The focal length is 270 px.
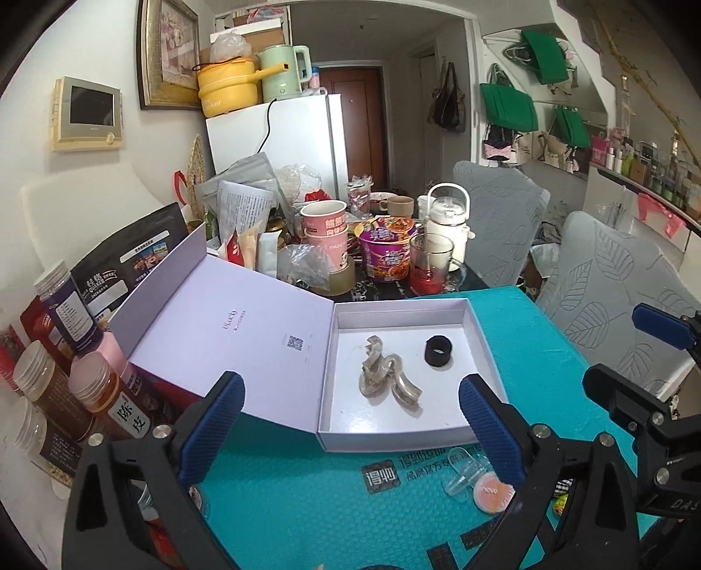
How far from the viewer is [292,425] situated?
251mm

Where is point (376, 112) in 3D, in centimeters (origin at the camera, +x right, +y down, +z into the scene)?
(39.3, -263.7, 317.5)

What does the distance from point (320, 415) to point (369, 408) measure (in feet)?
0.283

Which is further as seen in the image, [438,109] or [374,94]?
[374,94]

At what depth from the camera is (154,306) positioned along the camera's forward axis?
25.6 centimetres

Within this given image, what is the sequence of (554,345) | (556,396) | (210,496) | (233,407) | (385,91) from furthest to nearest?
(385,91) → (554,345) → (556,396) → (210,496) → (233,407)

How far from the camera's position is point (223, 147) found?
0.804 m

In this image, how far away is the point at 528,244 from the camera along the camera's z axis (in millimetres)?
624

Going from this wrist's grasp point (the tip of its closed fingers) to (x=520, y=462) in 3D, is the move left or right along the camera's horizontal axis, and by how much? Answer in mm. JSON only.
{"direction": "right", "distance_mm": 50}

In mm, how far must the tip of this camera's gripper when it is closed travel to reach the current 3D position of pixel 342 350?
293

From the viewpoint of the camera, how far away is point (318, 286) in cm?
48.6

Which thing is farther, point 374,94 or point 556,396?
point 374,94

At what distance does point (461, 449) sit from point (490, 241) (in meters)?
0.677

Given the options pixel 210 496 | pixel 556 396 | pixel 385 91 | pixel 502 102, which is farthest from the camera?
pixel 385 91

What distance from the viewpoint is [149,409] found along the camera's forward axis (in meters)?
0.247

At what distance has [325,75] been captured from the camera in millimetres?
2768

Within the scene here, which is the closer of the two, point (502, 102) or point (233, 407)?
point (233, 407)

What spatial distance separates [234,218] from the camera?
1.710 feet

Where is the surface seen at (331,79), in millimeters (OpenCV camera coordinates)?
(-238, -3008, 2819)

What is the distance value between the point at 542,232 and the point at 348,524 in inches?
83.14

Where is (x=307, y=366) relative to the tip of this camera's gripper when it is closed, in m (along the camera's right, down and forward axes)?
(-0.050, 0.049, 0.185)

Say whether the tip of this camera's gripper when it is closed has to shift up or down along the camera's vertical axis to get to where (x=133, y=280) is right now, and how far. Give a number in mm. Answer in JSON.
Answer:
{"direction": "up", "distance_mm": 57}

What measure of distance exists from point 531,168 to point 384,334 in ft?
7.309

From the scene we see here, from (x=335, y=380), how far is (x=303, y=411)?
11.0cm

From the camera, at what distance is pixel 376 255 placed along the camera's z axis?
0.542 metres

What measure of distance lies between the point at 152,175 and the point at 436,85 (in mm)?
2652

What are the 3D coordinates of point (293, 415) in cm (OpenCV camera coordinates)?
(-5.9, 12.5, 26.0)
